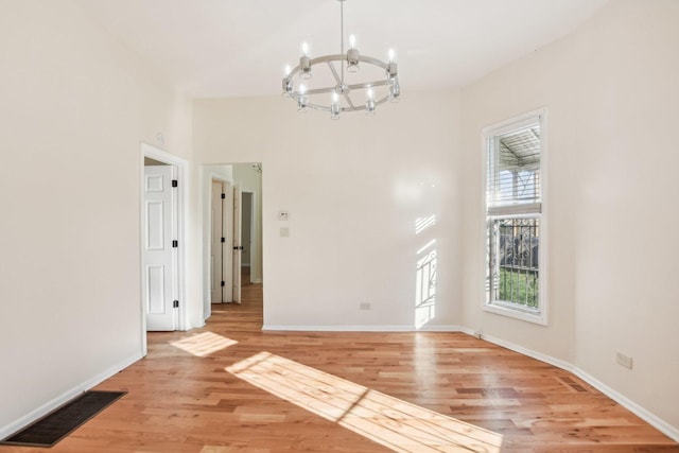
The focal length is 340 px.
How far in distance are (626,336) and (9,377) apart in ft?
14.0

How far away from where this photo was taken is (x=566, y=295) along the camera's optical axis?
3207mm

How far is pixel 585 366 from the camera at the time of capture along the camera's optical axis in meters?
3.01

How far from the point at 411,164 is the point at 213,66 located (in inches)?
100

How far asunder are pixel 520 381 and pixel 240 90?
4.35 metres

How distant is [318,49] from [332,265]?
2.50m

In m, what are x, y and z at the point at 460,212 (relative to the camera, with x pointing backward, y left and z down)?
(-4.35, -1.54, -0.17)

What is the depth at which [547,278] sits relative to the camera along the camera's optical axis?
3.35 metres

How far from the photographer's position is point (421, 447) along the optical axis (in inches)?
81.2

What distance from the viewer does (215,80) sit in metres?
4.01

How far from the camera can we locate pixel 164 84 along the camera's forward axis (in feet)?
13.1

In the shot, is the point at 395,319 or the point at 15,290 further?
the point at 395,319

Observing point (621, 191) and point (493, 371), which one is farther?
point (493, 371)

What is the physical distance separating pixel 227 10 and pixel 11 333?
2746 mm

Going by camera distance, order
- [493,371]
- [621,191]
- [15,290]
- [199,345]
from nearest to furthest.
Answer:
[15,290], [621,191], [493,371], [199,345]

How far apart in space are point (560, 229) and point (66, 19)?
14.8 ft

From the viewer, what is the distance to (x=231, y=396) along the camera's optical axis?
8.83 feet

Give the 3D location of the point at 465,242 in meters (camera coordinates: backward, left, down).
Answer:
(-4.30, -1.57, 0.20)

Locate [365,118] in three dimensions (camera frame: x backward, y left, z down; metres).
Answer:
(-4.41, -0.33, -1.39)

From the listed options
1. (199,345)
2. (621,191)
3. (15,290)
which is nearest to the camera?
(15,290)

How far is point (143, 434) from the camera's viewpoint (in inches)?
86.8

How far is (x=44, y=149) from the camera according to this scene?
95.1 inches
